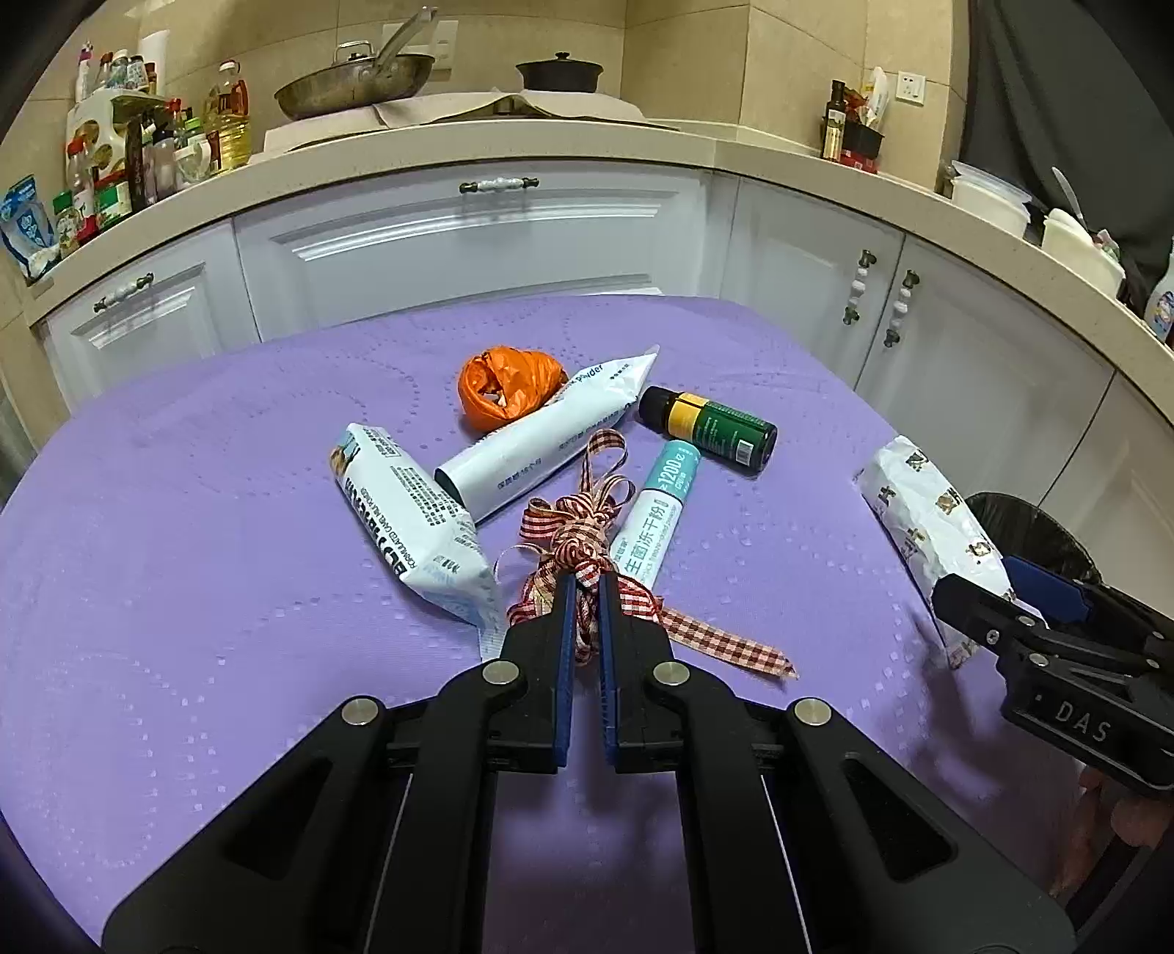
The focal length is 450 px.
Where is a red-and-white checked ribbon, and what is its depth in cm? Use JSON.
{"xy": [569, 534], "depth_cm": 14.4}
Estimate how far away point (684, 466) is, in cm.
19.6
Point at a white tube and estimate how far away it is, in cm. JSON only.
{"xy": [523, 452], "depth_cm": 18.2}
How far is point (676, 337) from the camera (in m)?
0.320
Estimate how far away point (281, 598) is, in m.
0.146
